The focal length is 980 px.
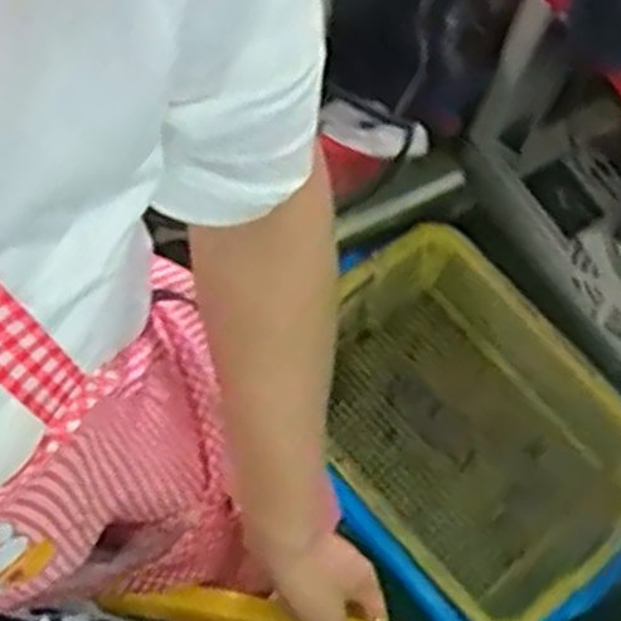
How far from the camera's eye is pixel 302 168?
28.9 centimetres

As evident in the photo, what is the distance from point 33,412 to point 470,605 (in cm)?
102.4

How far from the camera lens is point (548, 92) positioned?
5.233ft

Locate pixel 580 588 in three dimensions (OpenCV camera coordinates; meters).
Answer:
(0.350, 0.362, 1.281)

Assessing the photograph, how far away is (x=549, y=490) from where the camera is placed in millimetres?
1354

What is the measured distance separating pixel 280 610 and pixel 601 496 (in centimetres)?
83.5

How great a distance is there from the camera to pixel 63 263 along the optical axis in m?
0.253

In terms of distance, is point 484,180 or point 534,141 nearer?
point 484,180

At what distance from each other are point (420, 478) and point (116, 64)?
1.226 m

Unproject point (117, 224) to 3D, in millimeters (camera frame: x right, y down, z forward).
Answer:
(-51, -23, 258)

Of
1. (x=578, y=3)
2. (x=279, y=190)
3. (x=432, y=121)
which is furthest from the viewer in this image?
(x=432, y=121)

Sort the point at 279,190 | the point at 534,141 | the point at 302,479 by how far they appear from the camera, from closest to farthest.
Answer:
1. the point at 279,190
2. the point at 302,479
3. the point at 534,141

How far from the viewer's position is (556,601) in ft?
4.198

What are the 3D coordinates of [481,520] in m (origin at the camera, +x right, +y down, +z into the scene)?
(0.234, 0.288, 1.345)

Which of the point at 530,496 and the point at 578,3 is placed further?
the point at 530,496

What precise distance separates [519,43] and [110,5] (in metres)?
1.146

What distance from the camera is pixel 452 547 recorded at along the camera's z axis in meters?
1.329

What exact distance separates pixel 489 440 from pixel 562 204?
0.455 metres

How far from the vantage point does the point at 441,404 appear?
1420 millimetres

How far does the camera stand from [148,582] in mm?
596

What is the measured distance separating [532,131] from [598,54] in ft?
2.443

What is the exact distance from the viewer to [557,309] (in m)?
1.384
